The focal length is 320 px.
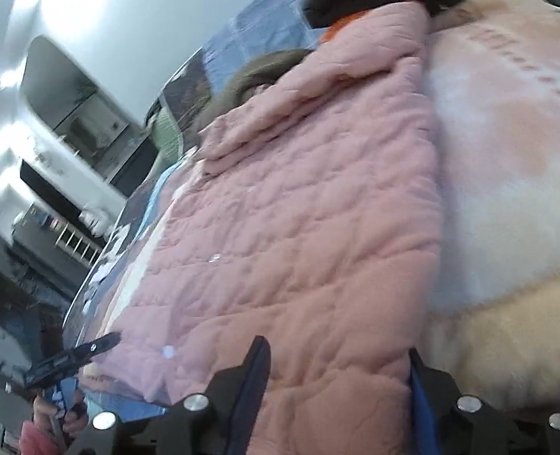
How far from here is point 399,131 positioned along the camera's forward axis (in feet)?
0.662

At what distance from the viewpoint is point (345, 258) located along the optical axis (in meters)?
0.169

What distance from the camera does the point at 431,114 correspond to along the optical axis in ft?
0.660

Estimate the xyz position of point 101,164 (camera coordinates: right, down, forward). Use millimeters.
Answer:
(-2478, -918, 3858)

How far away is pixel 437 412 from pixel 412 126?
0.184 m

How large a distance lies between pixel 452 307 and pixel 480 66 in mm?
237

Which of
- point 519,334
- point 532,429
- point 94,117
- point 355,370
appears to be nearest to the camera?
point 532,429

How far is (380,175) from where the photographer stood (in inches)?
7.45

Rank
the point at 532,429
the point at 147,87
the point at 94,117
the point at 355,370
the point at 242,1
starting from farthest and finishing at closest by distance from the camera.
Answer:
the point at 94,117 → the point at 147,87 → the point at 242,1 → the point at 355,370 → the point at 532,429

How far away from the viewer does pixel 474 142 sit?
6.78 inches

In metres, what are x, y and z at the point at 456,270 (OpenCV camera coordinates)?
(0.081, 0.018, 0.129)

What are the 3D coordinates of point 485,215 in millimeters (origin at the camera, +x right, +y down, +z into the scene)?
(103, -9, 136)

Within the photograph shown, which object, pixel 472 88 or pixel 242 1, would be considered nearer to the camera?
pixel 472 88

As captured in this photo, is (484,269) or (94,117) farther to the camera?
(94,117)

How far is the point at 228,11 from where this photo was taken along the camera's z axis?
1.338 metres

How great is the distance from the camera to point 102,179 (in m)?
3.500

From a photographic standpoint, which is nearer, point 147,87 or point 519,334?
point 519,334

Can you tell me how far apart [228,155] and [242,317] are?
0.316 meters

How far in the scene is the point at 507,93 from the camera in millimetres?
175

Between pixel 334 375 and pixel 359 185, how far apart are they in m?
0.123

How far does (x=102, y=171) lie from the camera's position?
375.3cm

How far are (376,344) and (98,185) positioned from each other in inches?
161.11

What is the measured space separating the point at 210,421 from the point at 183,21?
1928 mm
